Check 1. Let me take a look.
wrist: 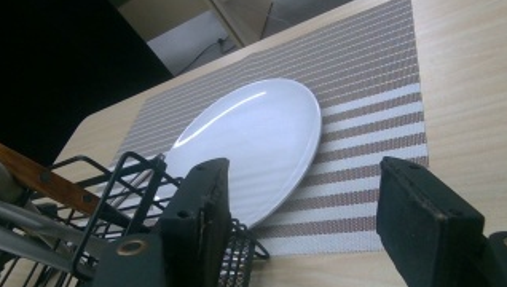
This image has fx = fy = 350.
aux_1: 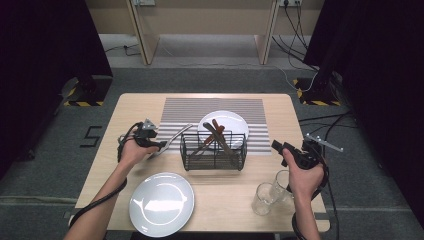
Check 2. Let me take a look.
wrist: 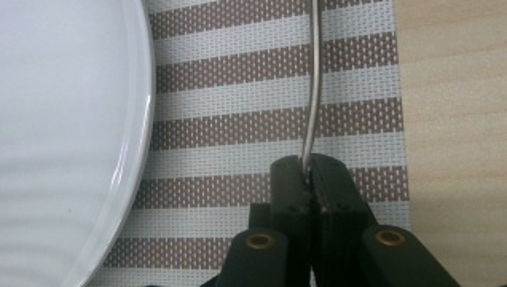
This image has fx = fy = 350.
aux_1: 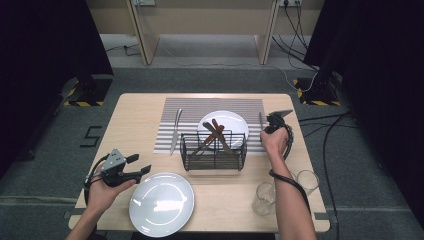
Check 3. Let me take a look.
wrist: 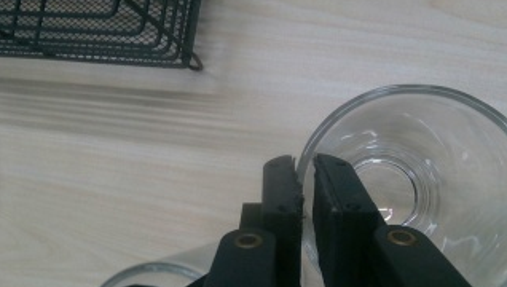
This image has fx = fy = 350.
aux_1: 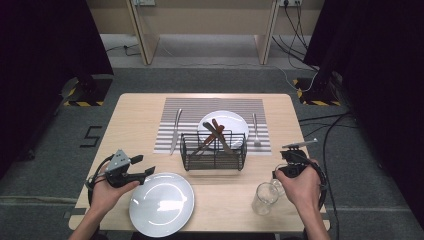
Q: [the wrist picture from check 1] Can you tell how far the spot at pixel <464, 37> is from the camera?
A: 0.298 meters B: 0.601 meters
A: A
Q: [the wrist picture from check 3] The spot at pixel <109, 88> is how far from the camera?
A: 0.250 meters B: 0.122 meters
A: A
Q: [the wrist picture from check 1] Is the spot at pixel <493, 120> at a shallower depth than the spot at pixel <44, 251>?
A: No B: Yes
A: A
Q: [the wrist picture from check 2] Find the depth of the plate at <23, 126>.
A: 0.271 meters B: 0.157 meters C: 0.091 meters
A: B
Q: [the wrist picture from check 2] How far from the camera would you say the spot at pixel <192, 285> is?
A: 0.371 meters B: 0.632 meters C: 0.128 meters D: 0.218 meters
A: C
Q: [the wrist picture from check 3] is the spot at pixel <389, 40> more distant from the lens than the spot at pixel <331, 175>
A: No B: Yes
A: B
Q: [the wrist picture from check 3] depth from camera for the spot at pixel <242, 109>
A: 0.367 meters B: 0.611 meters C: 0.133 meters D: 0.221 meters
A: D
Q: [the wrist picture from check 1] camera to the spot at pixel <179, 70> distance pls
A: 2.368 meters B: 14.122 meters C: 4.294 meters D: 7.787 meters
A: A
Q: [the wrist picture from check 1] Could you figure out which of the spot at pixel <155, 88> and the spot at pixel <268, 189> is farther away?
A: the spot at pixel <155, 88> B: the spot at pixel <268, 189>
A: A
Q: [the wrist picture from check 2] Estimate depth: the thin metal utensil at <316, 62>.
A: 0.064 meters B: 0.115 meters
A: B
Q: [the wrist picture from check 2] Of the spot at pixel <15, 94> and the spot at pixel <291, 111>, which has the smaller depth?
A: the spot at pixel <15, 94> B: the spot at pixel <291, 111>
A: B
